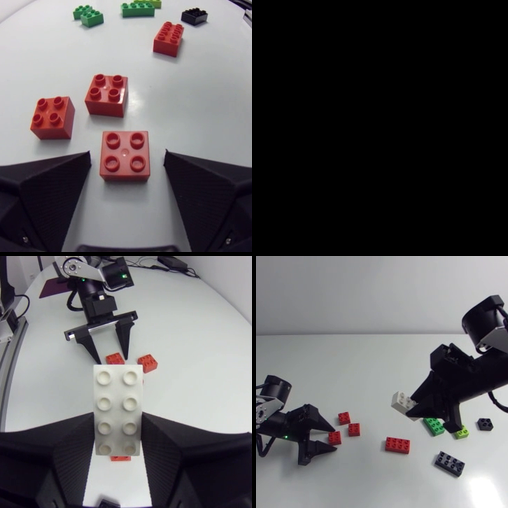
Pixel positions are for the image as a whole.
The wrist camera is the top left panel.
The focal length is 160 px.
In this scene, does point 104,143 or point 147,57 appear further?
point 147,57

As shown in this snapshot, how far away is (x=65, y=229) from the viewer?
7.8 cm

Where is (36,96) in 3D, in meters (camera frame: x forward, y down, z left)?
(0.155, -0.031, 0.099)

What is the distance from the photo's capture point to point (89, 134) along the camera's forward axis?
0.13 m

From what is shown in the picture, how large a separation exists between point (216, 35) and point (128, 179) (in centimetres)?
27.7

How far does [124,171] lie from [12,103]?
0.499ft

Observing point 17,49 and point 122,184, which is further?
point 17,49

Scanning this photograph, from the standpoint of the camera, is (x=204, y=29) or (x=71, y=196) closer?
(x=71, y=196)

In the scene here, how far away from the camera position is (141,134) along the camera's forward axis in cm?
11.6

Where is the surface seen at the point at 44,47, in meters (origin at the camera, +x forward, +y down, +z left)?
(0.210, -0.125, 0.133)

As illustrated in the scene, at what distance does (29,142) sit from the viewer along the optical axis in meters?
0.13

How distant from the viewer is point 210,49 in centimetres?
19.2

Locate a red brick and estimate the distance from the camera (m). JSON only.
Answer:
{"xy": [124, 155], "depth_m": 0.110}

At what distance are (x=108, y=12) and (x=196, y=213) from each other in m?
0.36

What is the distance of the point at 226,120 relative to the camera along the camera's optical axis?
0.13 metres

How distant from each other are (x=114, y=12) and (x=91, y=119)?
0.871 feet

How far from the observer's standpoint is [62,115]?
0.12 m

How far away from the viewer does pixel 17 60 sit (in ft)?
0.66
